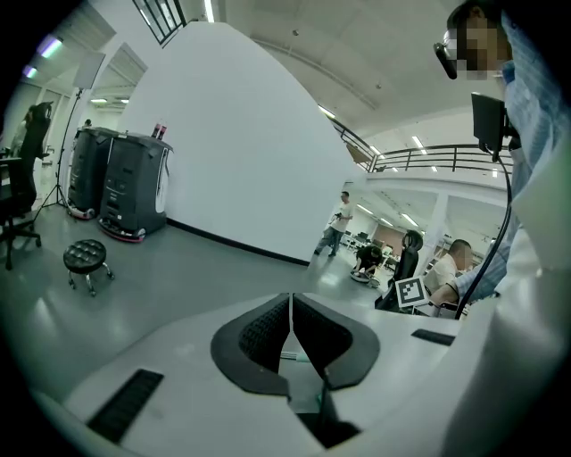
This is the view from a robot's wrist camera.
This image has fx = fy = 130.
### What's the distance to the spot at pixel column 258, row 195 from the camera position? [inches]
around 70.3 in

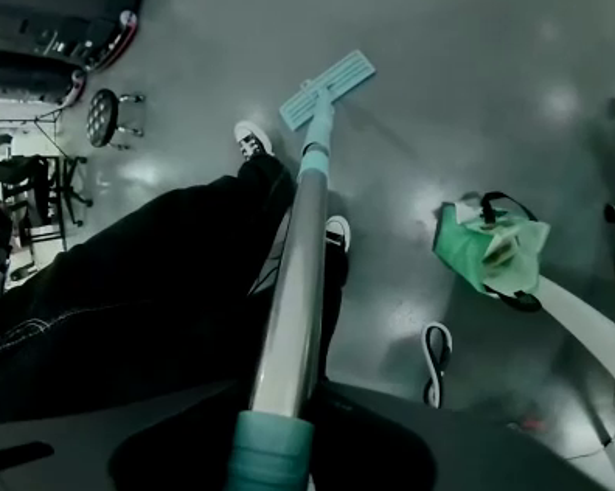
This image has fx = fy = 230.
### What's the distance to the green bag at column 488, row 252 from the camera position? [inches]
around 18.9 in

